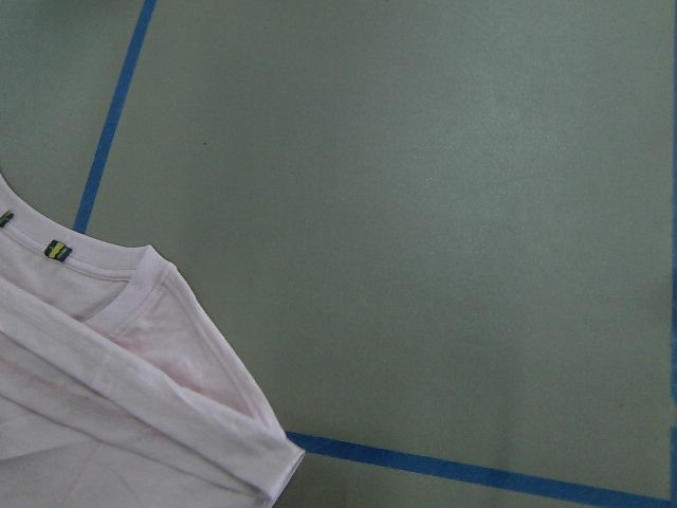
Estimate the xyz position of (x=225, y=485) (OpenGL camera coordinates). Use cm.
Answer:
(-6.8, -13.8, -29.0)

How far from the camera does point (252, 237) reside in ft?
1.08

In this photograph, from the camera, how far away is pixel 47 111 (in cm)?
36.7

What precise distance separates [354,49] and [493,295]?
206mm

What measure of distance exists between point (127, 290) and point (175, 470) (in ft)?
0.39

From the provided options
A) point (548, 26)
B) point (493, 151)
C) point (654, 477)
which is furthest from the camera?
point (548, 26)

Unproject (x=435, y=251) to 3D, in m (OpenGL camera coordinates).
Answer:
(0.063, 0.001, -0.321)

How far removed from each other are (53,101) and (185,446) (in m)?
0.27

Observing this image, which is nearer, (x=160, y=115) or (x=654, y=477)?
(x=654, y=477)

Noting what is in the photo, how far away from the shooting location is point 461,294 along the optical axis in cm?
31.2

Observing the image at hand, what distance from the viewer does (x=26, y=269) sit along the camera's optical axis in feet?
1.09

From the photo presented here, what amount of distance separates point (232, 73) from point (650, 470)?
0.38 meters

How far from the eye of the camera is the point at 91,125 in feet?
1.19

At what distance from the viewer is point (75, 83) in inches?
14.64

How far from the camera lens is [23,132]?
363mm

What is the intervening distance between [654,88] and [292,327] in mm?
300

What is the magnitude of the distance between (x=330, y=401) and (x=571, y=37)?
30.9cm

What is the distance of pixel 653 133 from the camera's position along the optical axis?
1.091 feet

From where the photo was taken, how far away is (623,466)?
11.02 inches

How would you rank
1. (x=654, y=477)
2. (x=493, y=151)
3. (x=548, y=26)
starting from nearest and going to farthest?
1. (x=654, y=477)
2. (x=493, y=151)
3. (x=548, y=26)

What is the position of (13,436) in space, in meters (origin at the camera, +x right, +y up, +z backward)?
(-0.205, -0.116, -0.305)

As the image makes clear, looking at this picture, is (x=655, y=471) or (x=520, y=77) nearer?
(x=655, y=471)

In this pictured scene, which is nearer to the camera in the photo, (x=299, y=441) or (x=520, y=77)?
(x=299, y=441)
